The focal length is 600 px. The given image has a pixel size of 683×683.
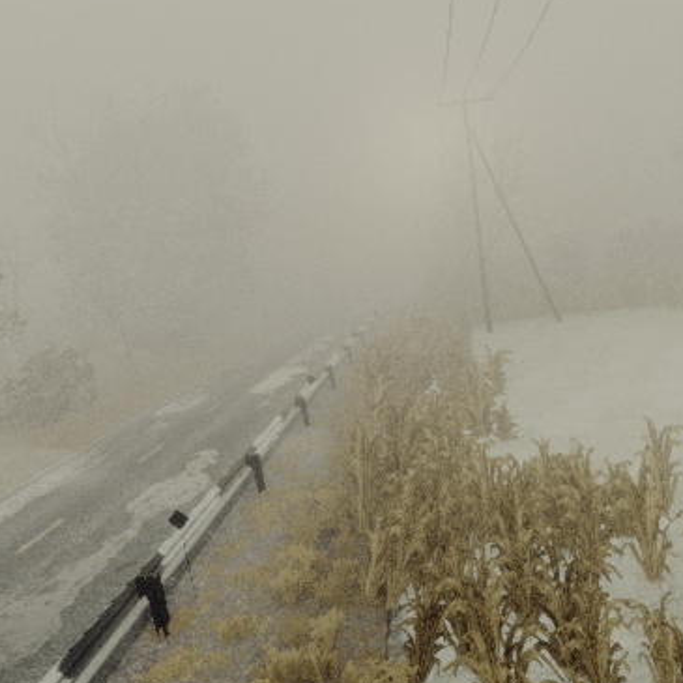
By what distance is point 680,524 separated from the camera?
9516 mm

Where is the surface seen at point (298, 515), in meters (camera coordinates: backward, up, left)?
(-10.66, -2.95, 0.66)

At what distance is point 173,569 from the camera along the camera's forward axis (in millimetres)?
10797

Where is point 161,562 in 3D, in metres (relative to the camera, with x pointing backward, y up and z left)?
(-9.89, -3.36, 2.67)

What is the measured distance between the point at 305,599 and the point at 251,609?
0.80m

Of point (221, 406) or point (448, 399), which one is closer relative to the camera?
point (448, 399)

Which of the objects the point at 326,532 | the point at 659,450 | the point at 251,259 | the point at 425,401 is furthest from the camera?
the point at 251,259

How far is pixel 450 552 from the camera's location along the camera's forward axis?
788 centimetres

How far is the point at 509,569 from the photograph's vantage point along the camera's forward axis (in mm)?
7739

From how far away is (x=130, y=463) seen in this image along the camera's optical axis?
1796 cm

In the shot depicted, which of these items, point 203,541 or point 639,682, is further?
point 203,541

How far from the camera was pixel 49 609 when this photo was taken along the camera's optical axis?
10.2 meters

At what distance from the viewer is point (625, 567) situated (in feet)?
28.6

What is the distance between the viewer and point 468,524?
942 cm

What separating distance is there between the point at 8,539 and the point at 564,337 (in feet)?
72.3

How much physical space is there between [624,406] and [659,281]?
17.2 meters

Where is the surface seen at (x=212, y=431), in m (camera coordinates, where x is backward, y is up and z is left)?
(-19.77, -2.77, 3.91)

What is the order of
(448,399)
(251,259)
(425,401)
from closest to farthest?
(448,399), (425,401), (251,259)

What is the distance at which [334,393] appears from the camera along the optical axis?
22932 mm

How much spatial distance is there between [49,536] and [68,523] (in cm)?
58

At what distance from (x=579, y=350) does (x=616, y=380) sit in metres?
5.25

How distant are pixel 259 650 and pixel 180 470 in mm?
8586

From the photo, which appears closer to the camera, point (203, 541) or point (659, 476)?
point (659, 476)
